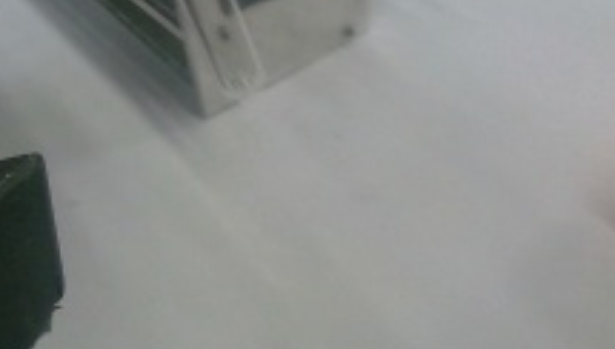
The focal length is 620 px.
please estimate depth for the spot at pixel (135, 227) 241 millimeters
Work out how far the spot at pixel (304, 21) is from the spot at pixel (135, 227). 122 millimeters
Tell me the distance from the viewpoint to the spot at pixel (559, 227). 232 millimeters
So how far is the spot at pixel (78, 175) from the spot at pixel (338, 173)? 109 millimeters
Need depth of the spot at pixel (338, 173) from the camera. 256 millimeters
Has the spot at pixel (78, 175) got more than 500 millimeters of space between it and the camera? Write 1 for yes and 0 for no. 0
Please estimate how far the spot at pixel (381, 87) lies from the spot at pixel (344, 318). 125 millimeters
